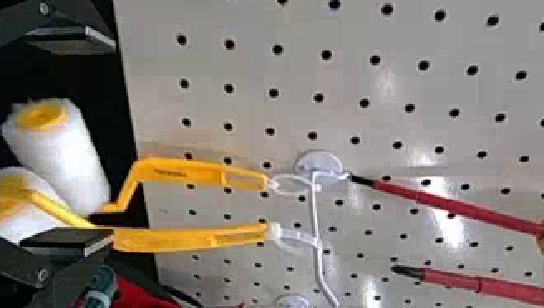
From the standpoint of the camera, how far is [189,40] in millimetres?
216

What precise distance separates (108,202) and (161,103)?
0.289 ft

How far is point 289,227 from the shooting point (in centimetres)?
29.9

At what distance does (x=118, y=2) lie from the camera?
205 millimetres

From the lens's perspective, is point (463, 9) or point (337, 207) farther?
point (337, 207)

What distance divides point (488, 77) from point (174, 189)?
0.761ft

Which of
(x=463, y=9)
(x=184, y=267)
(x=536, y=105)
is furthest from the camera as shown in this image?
(x=184, y=267)

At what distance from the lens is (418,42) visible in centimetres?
20.6

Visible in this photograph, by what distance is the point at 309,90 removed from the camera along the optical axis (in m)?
0.23

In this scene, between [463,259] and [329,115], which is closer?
[329,115]

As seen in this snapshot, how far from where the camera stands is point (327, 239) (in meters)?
0.31

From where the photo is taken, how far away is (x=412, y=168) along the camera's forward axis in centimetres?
25.7

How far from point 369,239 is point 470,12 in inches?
7.36

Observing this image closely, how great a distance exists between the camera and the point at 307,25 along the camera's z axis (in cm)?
20.5

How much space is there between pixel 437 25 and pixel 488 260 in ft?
0.70

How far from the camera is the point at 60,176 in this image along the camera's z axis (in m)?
0.23

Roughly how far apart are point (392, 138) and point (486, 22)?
8.8cm

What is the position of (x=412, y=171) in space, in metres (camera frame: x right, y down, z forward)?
(0.101, 0.012, 0.258)

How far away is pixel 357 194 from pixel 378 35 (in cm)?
12.2

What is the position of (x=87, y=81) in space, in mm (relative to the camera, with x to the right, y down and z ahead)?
(-135, -53, 258)

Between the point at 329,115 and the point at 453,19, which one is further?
the point at 329,115

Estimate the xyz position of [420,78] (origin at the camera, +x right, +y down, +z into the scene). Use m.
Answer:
(0.091, -0.047, 0.219)

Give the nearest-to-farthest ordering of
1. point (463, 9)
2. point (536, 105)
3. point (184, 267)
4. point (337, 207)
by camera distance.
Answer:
point (463, 9), point (536, 105), point (337, 207), point (184, 267)
